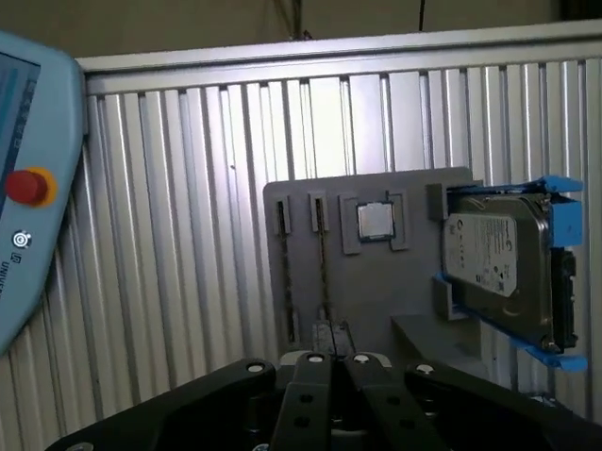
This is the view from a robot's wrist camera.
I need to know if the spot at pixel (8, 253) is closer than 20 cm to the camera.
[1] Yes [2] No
[2] No
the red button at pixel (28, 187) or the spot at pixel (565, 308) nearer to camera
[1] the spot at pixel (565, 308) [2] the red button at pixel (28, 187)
[1] the spot at pixel (565, 308)
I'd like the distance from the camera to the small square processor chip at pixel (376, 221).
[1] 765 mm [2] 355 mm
[2] 355 mm
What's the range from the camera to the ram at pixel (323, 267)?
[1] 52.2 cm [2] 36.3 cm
[2] 36.3 cm
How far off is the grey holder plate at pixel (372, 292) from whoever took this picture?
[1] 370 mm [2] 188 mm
[1] 370 mm
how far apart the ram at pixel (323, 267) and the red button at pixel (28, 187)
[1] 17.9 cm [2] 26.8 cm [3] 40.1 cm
[2] 26.8 cm
